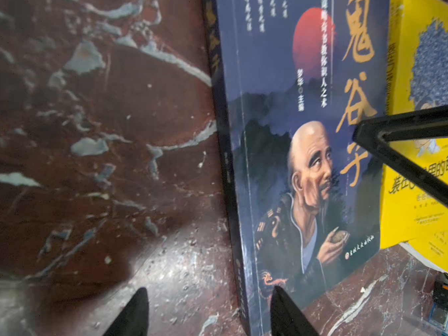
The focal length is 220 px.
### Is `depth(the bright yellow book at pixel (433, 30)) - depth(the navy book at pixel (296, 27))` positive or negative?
positive

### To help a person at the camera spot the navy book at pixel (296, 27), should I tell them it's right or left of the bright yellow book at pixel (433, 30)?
left

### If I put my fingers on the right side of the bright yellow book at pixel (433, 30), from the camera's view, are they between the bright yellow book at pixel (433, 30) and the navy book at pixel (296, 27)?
no

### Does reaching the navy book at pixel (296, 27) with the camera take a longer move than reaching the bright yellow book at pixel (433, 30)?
no

